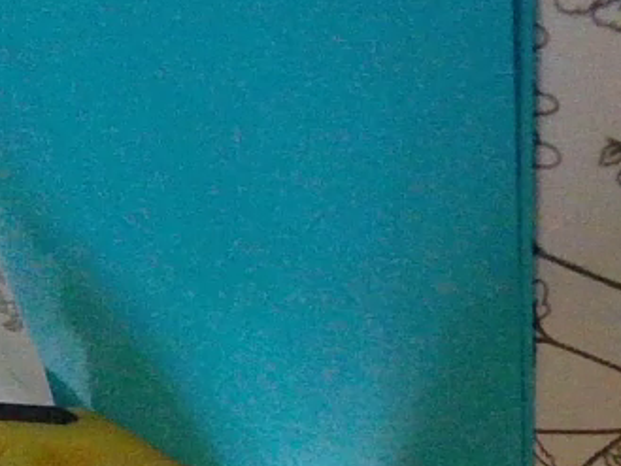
Comparing point (206, 10) with point (93, 178), the object at greater depth is point (93, 178).
Of the two, point (504, 429) and point (50, 444), the farther is point (50, 444).
In terms of distance to the camera, between point (116, 206) and point (463, 240) the larger belongs to point (116, 206).
From point (93, 178) to point (206, 10) it is 36 mm.
In camera coordinates, point (16, 87) has a depth of 102 mm.
A string stretched from point (16, 87) to point (116, 206) would measure 21 mm.
